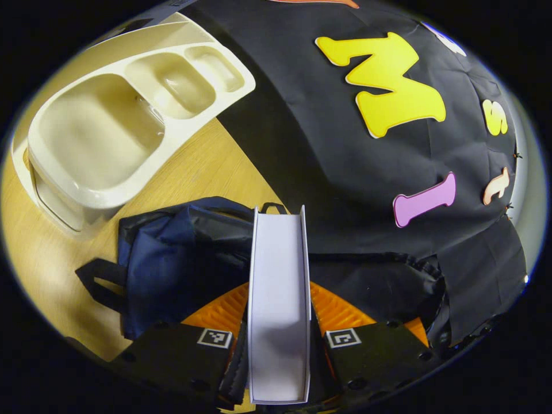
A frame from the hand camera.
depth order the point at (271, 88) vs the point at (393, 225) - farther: the point at (393, 225)
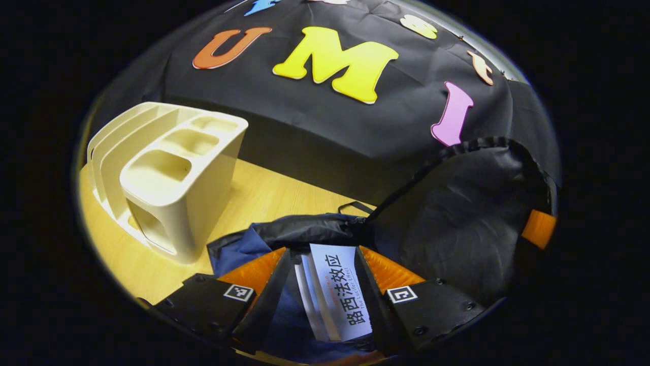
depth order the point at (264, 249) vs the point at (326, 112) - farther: the point at (326, 112)
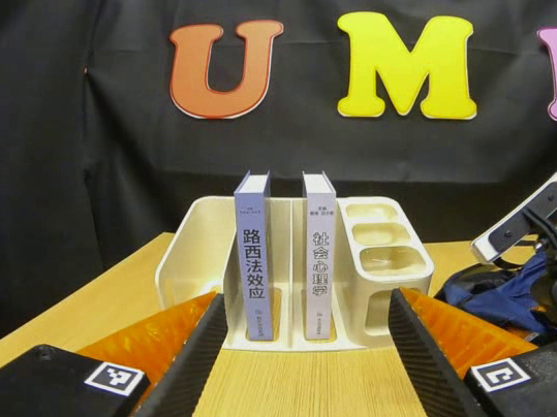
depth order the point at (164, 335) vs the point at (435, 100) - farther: the point at (435, 100)
